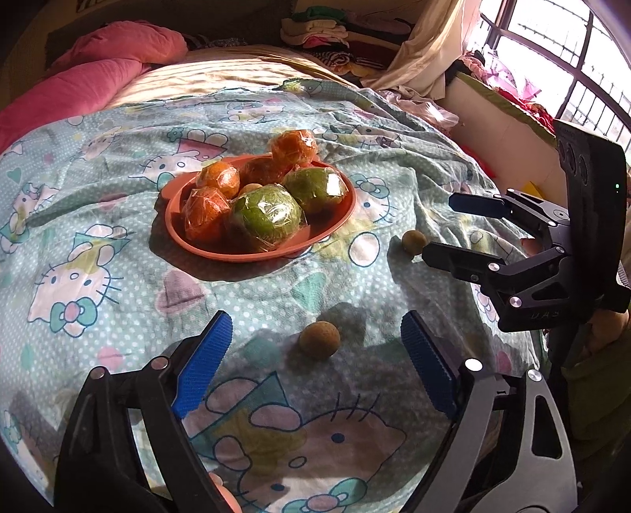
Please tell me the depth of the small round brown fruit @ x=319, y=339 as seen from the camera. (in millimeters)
Approximately 132 mm.
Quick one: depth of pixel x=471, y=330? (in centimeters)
Approximately 15.5 cm.
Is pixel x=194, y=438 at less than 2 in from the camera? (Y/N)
N.
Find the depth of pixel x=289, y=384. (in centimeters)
Approximately 12.2 cm.
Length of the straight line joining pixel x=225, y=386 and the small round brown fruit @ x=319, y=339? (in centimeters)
Approximately 6.0 cm.
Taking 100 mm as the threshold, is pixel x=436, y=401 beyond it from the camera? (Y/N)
N.
